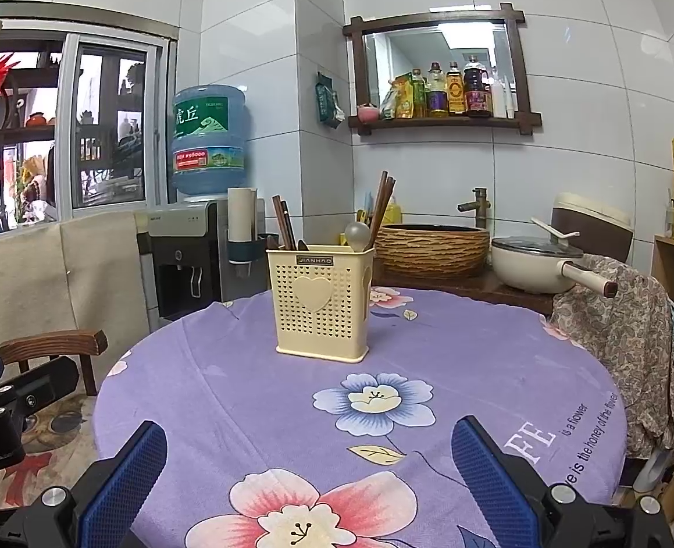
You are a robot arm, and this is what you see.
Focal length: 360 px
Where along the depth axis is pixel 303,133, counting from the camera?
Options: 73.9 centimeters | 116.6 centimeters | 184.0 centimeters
116.6 centimeters

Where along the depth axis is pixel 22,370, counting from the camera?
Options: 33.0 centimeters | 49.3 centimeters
49.3 centimeters

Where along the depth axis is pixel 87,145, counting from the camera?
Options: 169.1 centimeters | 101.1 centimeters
101.1 centimeters

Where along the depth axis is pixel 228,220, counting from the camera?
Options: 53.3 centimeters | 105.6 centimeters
105.6 centimeters

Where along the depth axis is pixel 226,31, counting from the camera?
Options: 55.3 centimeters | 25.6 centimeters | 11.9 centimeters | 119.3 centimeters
119.3 centimeters

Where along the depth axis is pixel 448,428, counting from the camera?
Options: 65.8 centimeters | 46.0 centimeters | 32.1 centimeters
32.1 centimeters

